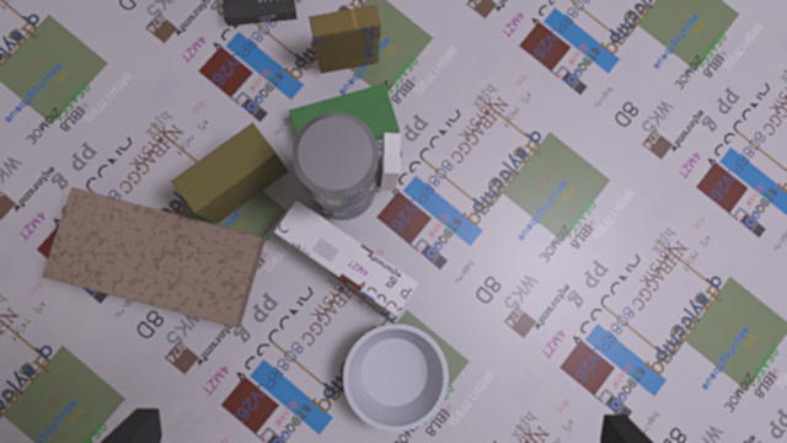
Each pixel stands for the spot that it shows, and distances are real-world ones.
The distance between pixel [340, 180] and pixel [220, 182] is 109 mm.
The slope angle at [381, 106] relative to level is 0°.
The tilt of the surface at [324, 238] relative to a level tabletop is 0°.
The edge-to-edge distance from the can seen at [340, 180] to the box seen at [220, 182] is 21 mm.
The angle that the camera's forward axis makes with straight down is 7°.
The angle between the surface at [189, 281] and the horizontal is 0°.
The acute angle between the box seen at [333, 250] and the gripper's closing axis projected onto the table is 33°.
